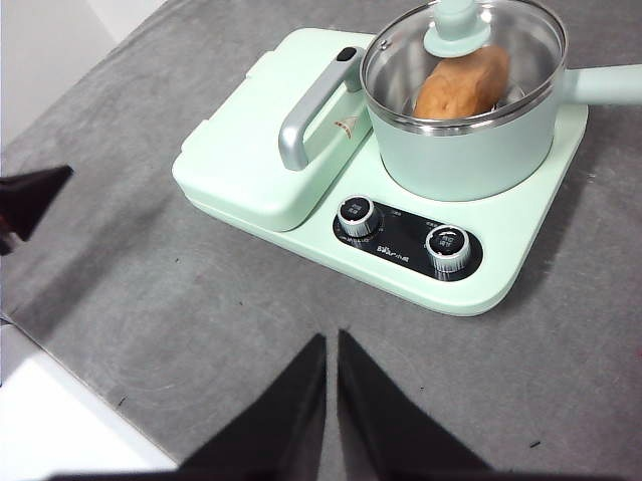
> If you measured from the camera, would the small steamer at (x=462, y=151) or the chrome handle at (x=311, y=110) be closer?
the small steamer
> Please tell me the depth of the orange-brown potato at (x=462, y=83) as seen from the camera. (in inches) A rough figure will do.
14 inches
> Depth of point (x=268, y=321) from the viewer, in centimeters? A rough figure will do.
44 centimeters
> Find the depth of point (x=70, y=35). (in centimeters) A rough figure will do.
142 centimeters
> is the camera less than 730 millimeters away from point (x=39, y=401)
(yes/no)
yes
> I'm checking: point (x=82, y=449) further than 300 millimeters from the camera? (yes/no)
yes
